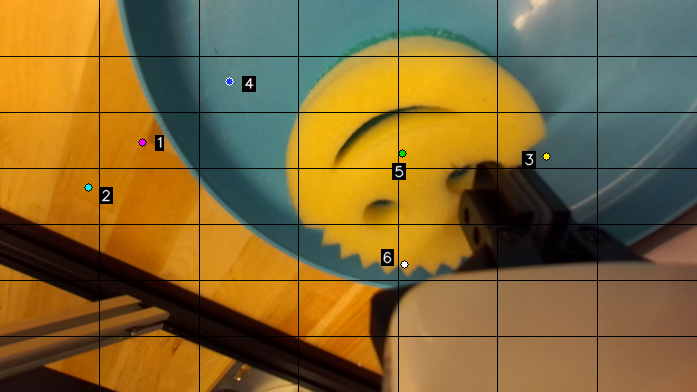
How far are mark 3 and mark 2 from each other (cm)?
23.9 centimeters.
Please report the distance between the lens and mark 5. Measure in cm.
14.2 centimeters.
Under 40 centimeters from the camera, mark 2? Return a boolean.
True
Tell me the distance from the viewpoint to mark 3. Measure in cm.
18.3 centimeters.
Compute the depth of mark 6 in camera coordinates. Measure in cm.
17.6 centimeters.
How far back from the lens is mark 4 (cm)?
17.2 centimeters.
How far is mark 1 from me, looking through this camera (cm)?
19.5 centimeters.
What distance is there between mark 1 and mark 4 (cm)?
6.2 centimeters.
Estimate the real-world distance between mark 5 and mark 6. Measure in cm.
5.9 centimeters.
